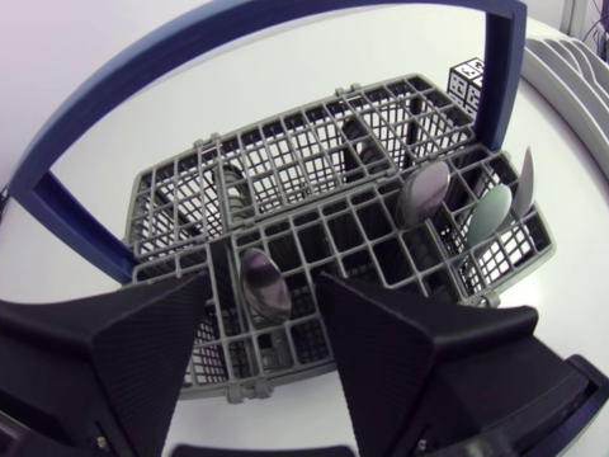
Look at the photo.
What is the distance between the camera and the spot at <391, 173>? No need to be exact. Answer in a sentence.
The spot at <391, 173> is at a depth of 13 cm.
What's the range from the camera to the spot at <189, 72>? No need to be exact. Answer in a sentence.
In camera coordinates, the spot at <189, 72> has a depth of 47 cm.
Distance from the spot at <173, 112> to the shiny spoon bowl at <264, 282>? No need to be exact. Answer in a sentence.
A string stretched from the shiny spoon bowl at <264, 282> to the spot at <173, 112> would measure 42 cm.
